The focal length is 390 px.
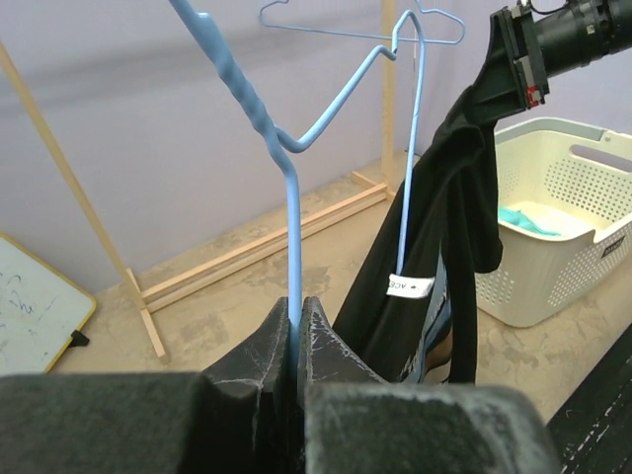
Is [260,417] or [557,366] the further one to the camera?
[557,366]

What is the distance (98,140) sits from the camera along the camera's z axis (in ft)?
2.211

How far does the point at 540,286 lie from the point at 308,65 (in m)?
0.653

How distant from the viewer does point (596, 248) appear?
1.782 feet

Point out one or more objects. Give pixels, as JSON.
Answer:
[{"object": "thin light-blue wire hanger", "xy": [291, 227]}]

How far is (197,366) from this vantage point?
0.611 meters

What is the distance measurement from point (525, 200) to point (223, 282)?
26.52 inches

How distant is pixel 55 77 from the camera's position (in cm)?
60.2

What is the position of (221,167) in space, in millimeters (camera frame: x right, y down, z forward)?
(-217, -159, 838)

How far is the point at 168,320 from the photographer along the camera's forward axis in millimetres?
696

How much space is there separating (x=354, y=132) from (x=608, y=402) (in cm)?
77.8

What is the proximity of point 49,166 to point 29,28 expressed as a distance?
20.8 cm

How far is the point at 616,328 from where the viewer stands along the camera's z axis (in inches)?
23.18

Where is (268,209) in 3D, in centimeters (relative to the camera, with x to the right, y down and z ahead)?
(-13.1, -7.6, 95.8)

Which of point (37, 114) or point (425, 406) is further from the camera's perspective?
point (37, 114)

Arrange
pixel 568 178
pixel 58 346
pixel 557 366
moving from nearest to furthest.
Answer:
1. pixel 557 366
2. pixel 58 346
3. pixel 568 178

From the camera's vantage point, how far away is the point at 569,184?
0.777 meters

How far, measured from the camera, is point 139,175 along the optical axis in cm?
74.1
